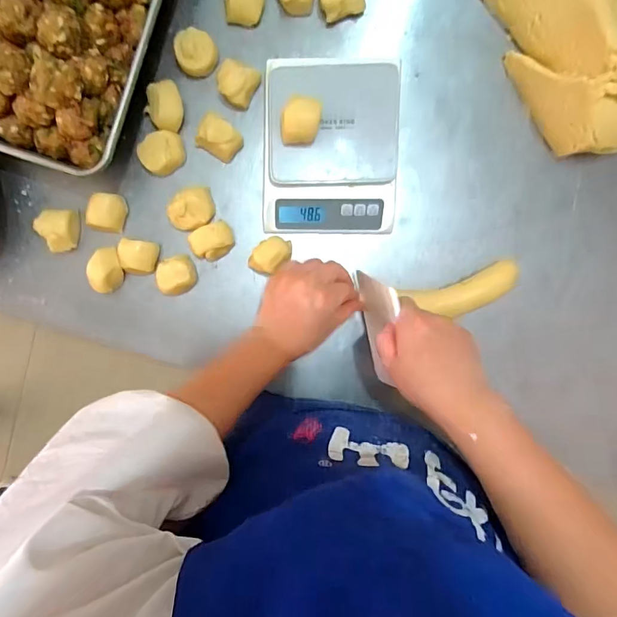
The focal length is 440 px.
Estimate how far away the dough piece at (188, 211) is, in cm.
50.9
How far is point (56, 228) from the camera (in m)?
0.502
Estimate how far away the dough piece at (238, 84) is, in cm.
49.7
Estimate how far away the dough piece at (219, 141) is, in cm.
49.3
